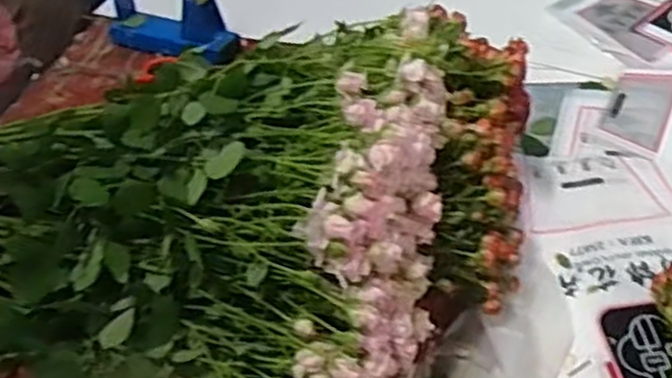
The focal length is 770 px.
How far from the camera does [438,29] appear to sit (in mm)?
1051

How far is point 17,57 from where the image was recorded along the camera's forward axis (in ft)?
5.700

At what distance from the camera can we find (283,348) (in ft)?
2.236

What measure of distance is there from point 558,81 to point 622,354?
0.481 m

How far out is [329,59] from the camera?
77.0 cm

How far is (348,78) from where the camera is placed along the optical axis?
0.673 meters

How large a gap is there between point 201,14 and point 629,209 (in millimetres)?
698

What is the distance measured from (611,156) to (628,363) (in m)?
0.327

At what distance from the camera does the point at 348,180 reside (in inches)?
24.67

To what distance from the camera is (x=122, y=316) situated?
2.389ft

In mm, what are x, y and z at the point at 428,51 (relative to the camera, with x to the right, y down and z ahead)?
(90, -132, 726)

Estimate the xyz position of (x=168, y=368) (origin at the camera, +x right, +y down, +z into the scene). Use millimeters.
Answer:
(-146, 161, 723)

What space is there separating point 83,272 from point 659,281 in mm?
598

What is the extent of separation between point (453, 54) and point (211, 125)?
0.274 meters

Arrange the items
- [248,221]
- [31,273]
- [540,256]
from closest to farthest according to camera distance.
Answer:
[248,221], [31,273], [540,256]

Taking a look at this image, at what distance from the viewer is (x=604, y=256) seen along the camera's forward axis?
87.3 cm

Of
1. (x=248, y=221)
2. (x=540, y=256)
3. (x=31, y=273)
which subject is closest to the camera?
(x=248, y=221)

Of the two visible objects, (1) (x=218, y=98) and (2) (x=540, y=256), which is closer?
(1) (x=218, y=98)

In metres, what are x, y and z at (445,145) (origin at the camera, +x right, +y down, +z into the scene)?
(0.112, -0.044, 0.768)

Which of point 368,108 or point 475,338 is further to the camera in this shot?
point 475,338

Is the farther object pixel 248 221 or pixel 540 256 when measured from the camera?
pixel 540 256

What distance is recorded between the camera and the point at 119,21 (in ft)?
4.296

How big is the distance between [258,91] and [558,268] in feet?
1.291
